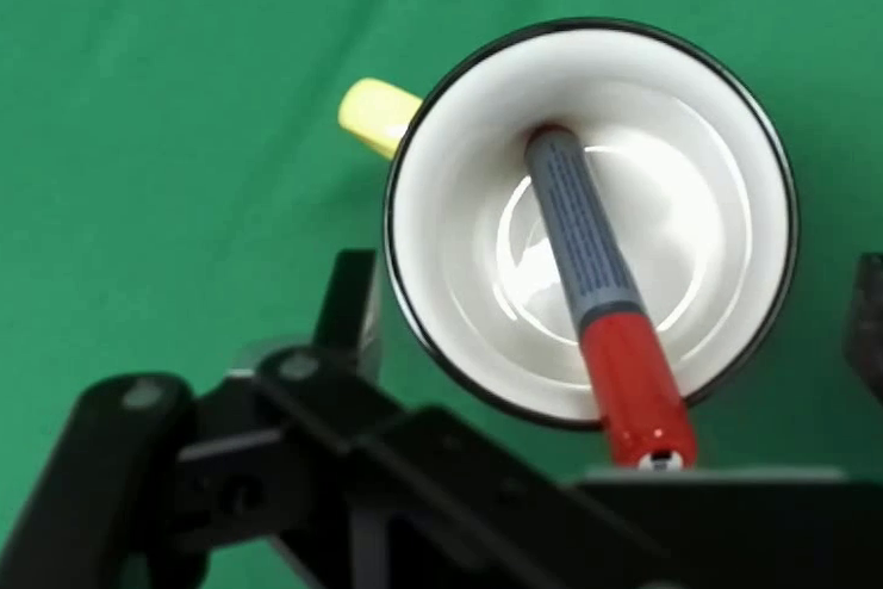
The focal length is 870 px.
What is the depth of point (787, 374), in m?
0.27
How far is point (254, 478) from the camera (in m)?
0.11
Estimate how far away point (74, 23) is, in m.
0.34
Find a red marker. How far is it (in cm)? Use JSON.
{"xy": [636, 380], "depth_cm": 16.8}
